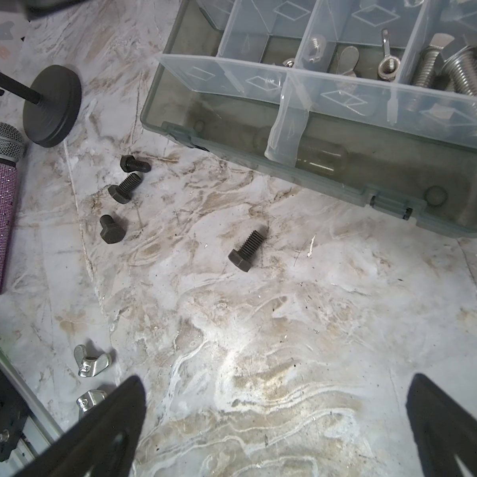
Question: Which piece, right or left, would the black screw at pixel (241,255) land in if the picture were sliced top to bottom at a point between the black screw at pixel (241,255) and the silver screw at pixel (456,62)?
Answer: left

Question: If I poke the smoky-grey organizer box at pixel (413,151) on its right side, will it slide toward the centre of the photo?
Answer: yes

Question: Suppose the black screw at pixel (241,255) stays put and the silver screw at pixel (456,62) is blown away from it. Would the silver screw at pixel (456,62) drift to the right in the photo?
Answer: yes

